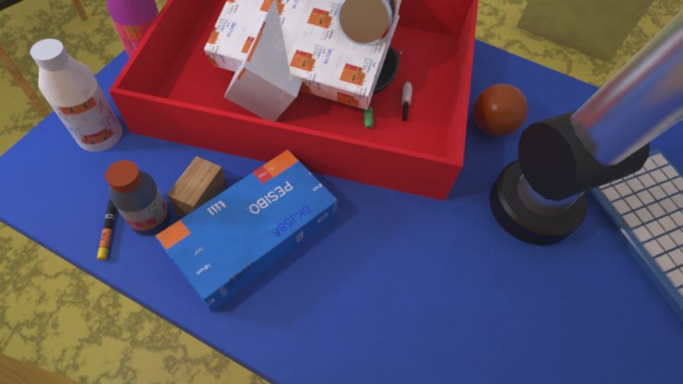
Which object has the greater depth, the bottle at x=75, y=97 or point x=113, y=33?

Point x=113, y=33.

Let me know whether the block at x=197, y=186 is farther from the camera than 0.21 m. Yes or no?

Yes.

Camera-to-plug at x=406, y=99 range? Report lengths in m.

0.617 m.

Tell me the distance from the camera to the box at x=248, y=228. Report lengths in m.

0.478 m.

